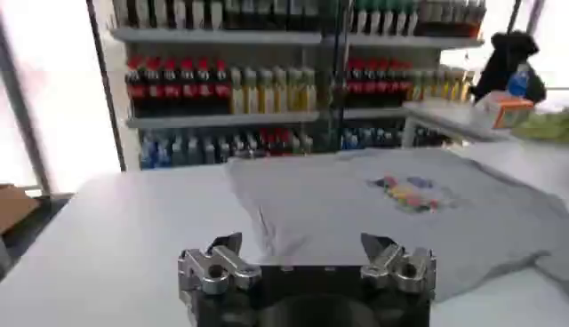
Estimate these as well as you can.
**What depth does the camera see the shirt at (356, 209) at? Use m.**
roughly 0.512 m

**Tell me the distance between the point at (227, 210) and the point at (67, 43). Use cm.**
roughly 173.3 cm

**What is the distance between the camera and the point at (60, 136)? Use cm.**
roughly 176.1 cm

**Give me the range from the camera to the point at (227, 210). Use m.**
roughly 0.502 m

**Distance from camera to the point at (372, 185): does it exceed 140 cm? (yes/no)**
no

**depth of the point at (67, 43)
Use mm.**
roughly 1603 mm

